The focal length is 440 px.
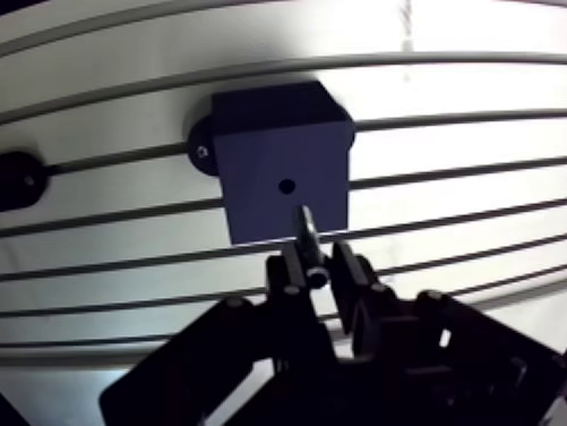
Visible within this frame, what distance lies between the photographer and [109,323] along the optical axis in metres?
0.393

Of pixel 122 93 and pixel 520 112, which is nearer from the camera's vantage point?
pixel 122 93

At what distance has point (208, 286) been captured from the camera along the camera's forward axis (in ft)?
1.246

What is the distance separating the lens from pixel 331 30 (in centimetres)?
26.8

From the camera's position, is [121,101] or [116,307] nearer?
[121,101]

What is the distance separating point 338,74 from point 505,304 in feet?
1.115

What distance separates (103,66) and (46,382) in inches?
14.75

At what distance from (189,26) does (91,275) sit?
0.232 m

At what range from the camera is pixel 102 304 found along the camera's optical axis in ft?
1.264

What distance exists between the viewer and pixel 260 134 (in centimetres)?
22.9

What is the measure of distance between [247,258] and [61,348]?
0.238 meters

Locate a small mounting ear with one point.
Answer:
[202,148]

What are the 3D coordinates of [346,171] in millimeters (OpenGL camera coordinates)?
(37, 24, -249)

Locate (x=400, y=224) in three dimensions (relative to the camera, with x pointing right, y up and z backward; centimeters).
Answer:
(10.3, -1.0, -37.5)

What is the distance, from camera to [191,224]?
0.340 m

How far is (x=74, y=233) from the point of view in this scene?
330 mm

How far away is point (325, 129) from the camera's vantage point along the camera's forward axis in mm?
232

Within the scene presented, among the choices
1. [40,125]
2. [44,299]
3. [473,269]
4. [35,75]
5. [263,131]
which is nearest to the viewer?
[263,131]
